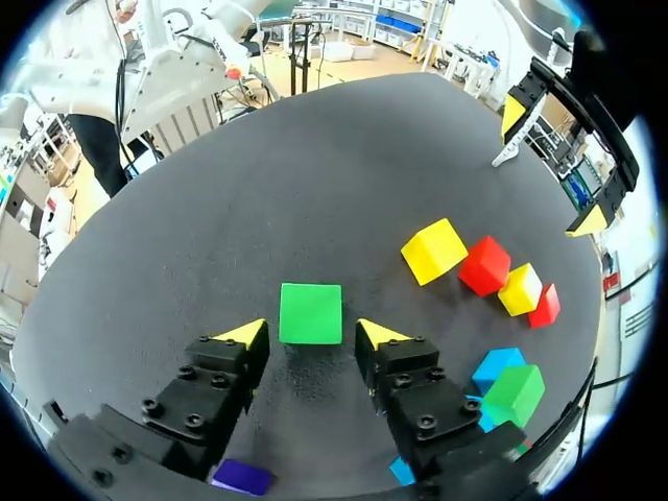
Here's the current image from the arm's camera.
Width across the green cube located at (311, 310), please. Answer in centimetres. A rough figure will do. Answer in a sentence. The width of the green cube located at (311, 310) is 3 centimetres.
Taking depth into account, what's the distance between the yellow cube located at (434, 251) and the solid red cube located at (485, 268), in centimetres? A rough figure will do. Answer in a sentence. The Euclidean distance from the yellow cube located at (434, 251) to the solid red cube located at (485, 268) measures 5 centimetres.
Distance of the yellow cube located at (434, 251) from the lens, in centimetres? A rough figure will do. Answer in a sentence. In camera coordinates, the yellow cube located at (434, 251) has a depth of 12 centimetres.
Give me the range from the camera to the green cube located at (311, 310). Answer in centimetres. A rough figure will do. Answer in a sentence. The z-distance from the camera to the green cube located at (311, 310) is 10 centimetres.
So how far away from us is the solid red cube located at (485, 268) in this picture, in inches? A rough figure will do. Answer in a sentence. The solid red cube located at (485, 268) has a depth from the camera of 5 inches.
